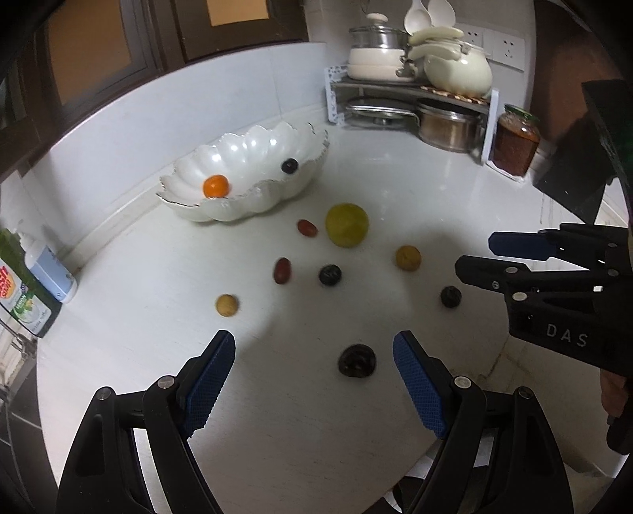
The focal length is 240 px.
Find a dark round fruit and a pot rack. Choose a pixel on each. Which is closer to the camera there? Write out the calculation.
Dark round fruit: pixel (357, 363), depth ~ 16.9 cm
Pot rack: pixel (412, 93), depth ~ 37.3 cm
Compare the depths: 16.9 < 37.3
Closer: dark round fruit
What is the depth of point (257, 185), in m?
0.254
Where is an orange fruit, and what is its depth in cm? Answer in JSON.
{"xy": [216, 186], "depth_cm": 34.8}
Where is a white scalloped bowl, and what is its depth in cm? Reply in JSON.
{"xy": [249, 159], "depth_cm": 43.9}
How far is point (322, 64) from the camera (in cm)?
48.3
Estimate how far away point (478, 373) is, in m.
0.160
